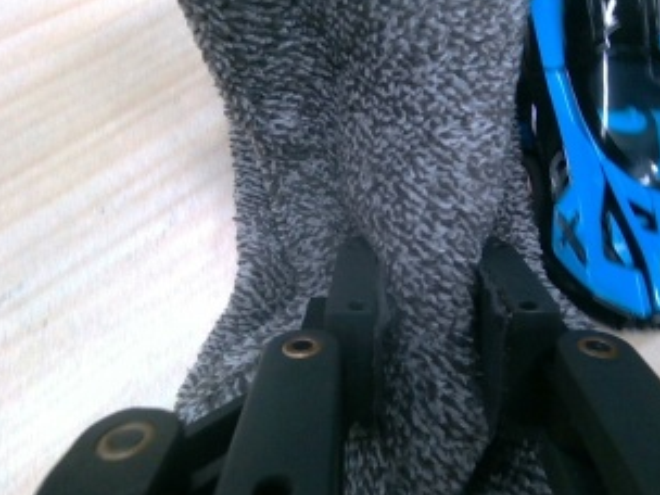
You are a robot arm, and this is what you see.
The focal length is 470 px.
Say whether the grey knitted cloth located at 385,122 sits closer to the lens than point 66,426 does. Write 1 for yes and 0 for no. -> 1
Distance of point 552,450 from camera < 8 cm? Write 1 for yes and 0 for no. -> 1
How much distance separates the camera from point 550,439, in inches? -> 2.6 in
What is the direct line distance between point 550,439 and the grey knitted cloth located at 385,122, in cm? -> 5.6 cm
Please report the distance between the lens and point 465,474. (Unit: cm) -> 7.3 cm
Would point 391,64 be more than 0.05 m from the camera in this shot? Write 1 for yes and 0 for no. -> 1
